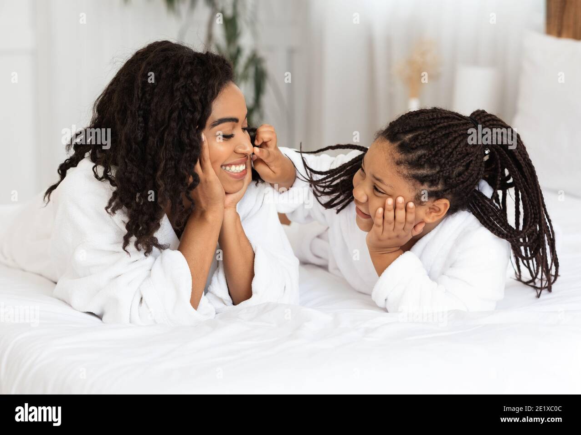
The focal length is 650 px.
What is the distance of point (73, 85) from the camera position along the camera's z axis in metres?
3.09

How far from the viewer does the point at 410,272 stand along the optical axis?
1312mm

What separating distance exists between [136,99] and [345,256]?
0.63 meters

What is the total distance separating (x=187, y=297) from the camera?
1.23 metres

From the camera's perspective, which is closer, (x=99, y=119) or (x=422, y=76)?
(x=99, y=119)

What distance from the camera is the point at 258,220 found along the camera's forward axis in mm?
1526

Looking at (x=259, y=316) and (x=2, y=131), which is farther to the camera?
(x=2, y=131)

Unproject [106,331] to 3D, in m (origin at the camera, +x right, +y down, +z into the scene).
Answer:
(-0.31, 0.19, 1.10)

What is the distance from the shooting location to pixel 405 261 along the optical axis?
52.2 inches

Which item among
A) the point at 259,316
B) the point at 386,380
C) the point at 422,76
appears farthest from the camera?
the point at 422,76

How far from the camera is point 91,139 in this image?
1358 mm

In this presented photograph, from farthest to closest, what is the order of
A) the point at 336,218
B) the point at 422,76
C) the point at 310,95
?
1. the point at 310,95
2. the point at 422,76
3. the point at 336,218

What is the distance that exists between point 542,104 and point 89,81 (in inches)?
81.1

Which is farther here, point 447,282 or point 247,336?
point 447,282

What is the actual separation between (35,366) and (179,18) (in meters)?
2.62

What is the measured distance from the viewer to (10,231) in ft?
5.70

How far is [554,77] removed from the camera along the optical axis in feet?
7.12

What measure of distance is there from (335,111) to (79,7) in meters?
1.32

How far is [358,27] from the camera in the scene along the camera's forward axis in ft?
10.6

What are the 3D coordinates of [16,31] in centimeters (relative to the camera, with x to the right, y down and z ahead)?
(-129, -88, 307)

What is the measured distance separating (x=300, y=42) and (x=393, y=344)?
2.85 metres

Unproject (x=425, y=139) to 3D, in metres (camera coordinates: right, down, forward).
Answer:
(0.27, -0.16, 1.30)

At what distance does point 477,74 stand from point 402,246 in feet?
4.32
